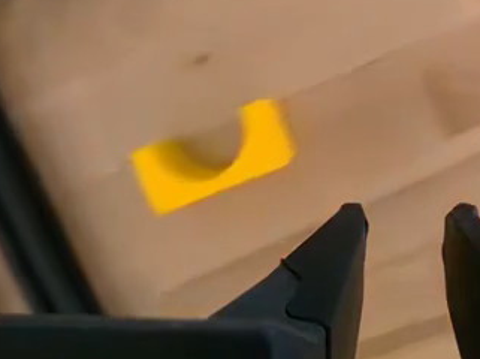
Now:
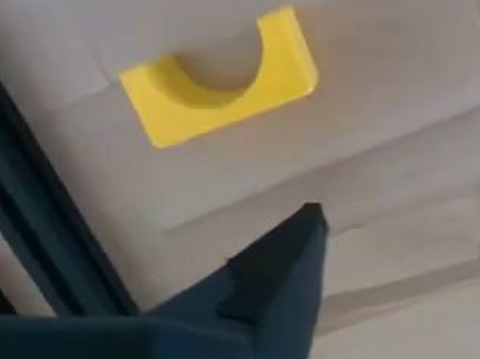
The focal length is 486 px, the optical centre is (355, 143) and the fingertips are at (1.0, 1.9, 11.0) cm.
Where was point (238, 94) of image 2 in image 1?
[226, 167]
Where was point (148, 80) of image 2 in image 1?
[153, 157]
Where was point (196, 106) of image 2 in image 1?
[192, 180]
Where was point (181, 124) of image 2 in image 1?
[179, 193]
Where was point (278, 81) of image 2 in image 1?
[258, 155]
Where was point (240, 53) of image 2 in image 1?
[226, 138]
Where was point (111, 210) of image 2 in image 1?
[116, 278]
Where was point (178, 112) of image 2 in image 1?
[177, 184]
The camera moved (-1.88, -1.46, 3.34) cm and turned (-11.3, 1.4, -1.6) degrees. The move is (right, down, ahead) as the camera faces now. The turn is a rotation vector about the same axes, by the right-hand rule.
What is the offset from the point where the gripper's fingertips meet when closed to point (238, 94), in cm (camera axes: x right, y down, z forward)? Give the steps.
Same point in image 1: (226, 167)
Lens distortion: small
Corrected for the turn = (226, 167) rotated by (11.3, -1.4, 1.6) degrees = (212, 67)
Shift in y = 67 - 94 = -27 px
Pixels from centre = 67 - 143 = -76 px
Depth = (focal length * move down - pixels from centre * move ahead) / shift = (486 * (-1.46) - (-76) * 3.34) / (-27) = (-709.56 - (-253.84)) / (-27) = -455.72 / (-27) = 16.9 cm
Right of the camera = (x - centre x) * depth / focal length = (238 - 355) * 16.9 / 486 = -4.1 cm
Down from the camera = (y - centre y) * depth / focal length = (94 - 143) * 16.9 / 486 = -1.7 cm
From the fingertips = (right, down, depth) - fingertips = (-4.1, -1.7, 16.9) - (1.0, 1.9, 11.0) = (-5.1, -3.6, 5.9) cm
Between the fingers? no
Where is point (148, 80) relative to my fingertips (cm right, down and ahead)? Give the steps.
Same point in image 1: (153, 157)
Lens distortion: small
Corrected for the turn = (153, 157) rotated by (11.3, -1.4, 1.6) degrees = (137, 54)
Shift in y = 54 - 80 = -26 px
Pixels from centre = 54 - 143 = -89 px
Depth = (focal length * move down - pixels from centre * move ahead) / shift = (486 * (-1.46) - (-89) * 3.34) / (-26) = (-709.56 - (-297.26)) / (-26) = -412.3 / (-26) = 15.9 cm
Right of the camera = (x - centre x) * depth / focal length = (148 - 355) * 15.9 / 486 = -6.8 cm
Down from the camera = (y - centre y) * depth / focal length = (80 - 143) * 15.9 / 486 = -2.1 cm
From the fingertips = (right, down, depth) - fingertips = (-6.8, -2.1, 15.9) - (1.0, 1.9, 11.0) = (-7.8, -4.0, 4.9) cm
Between the fingers? no
